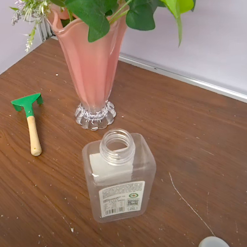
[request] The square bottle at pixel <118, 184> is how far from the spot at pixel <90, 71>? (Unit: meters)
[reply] The straight-line distance between the spot at pixel <90, 71> and the square bottle at pixel <118, 184> is 0.194 m.
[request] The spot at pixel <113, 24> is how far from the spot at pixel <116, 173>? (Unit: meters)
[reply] The straight-line distance between the spot at pixel <116, 173> and the spot at pixel <113, 24> is 0.201 m.
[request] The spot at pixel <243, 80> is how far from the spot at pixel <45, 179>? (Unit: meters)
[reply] The straight-line distance between the spot at pixel <45, 179> and the spot at pixel <243, 80> is 0.453 m.
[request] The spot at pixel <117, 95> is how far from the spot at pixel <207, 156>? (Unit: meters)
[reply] The straight-line distance between the spot at pixel <207, 156> and the spot at pixel <117, 95> is 0.233 m.
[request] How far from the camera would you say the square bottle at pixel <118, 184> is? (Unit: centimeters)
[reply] In camera coordinates, the square bottle at pixel <118, 184> has a depth of 28.6 cm.
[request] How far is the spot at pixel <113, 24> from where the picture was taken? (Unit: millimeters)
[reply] The spot at pixel <113, 24> appears at a camera distance of 337 mm.
